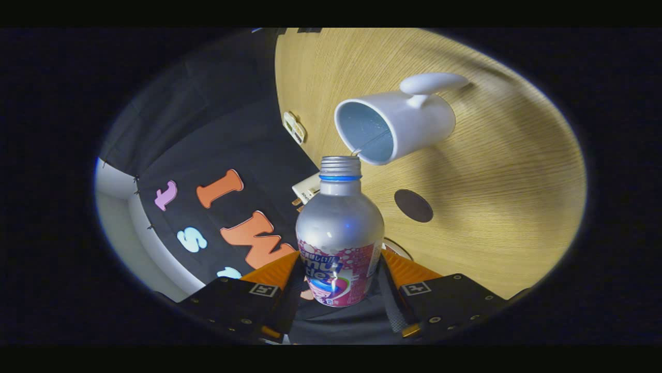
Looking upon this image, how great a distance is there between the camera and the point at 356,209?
0.323ft

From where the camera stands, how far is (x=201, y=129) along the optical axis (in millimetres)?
653

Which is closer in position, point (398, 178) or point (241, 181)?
point (398, 178)

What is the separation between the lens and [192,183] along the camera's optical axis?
25.96 inches

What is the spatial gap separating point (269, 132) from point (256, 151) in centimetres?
12.4

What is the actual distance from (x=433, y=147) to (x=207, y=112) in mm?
986

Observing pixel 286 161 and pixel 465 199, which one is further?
pixel 286 161

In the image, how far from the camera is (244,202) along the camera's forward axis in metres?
0.733

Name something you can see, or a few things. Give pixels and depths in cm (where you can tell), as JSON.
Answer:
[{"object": "silver bottle", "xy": [340, 228], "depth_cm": 9.2}, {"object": "thin cable", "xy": [398, 244]}, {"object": "wooden table", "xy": [491, 197]}, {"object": "white mug", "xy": [398, 122], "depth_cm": 10.5}, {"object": "dark round coaster", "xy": [413, 205], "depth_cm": 30.4}]

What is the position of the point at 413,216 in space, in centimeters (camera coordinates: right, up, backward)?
(16.4, -5.5, -32.6)

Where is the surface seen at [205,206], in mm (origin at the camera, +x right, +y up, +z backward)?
(-663, -80, -680)

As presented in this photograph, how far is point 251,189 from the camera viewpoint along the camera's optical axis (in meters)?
0.741

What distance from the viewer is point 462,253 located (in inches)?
9.28

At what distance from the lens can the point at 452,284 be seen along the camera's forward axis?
0.061 meters

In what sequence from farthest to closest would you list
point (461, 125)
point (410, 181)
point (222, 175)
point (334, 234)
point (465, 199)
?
1. point (222, 175)
2. point (410, 181)
3. point (465, 199)
4. point (461, 125)
5. point (334, 234)

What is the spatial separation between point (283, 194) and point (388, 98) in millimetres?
731

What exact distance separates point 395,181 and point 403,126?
0.693ft

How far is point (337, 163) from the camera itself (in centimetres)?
10.1
